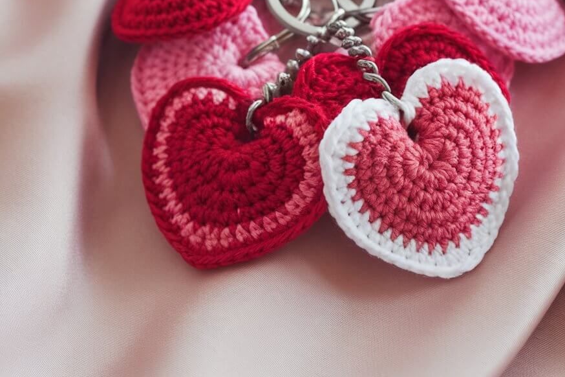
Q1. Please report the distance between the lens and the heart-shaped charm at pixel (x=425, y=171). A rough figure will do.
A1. 0.26 metres

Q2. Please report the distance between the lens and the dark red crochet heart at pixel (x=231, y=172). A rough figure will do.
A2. 0.26 metres

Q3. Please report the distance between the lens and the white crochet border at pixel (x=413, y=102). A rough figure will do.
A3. 0.27 metres

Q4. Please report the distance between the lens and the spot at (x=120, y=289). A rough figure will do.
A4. 0.27 metres

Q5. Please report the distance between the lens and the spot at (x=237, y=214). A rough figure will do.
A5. 0.26 metres

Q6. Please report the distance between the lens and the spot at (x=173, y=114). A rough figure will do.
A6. 0.27 metres

